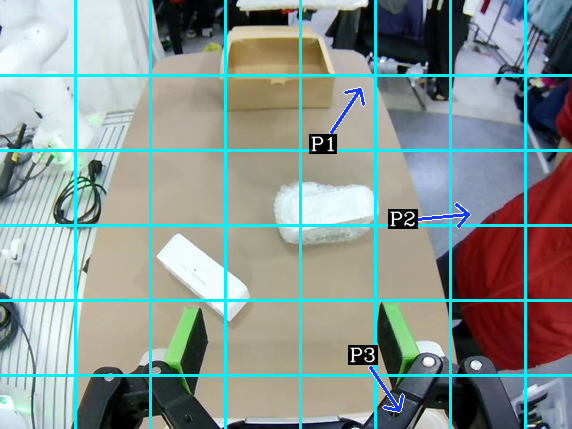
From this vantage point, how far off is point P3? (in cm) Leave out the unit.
7.3
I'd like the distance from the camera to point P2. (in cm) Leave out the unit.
167.3
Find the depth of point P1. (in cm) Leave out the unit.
75.6
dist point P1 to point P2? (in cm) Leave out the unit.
129.2
